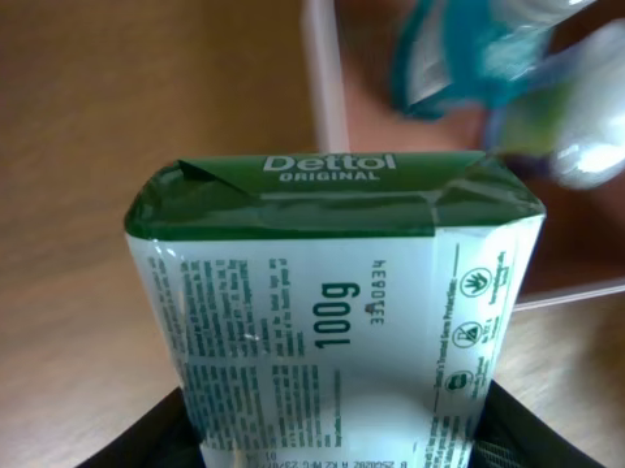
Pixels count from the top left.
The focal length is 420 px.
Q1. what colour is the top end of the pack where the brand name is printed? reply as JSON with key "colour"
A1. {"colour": "green"}

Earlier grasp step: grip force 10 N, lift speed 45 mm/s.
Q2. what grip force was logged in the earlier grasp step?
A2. The logged grip force was 10 N.

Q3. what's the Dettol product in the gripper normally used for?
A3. It's normally used for washing hands and skin and protecting against germs.

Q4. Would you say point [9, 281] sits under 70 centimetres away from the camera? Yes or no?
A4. Yes.

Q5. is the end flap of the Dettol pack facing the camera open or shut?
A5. The end flap is shut.

